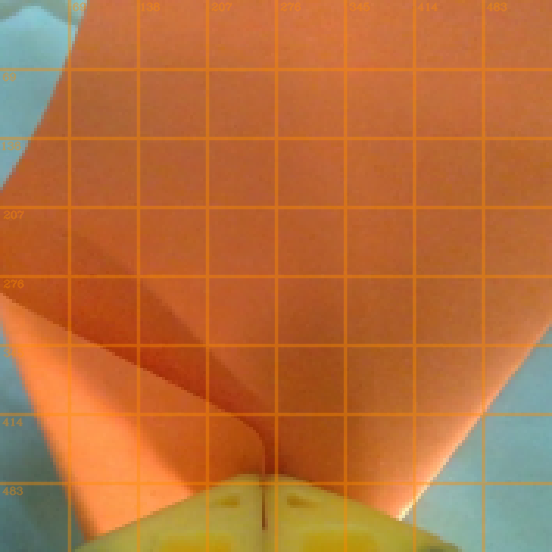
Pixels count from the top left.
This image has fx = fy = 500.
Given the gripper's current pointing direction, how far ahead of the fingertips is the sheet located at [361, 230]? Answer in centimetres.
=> 0.8 centimeters
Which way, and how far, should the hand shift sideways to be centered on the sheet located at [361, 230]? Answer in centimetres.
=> Right: 1.6 centimeters
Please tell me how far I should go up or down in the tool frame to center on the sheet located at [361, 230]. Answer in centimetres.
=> Up: 5.0 centimeters
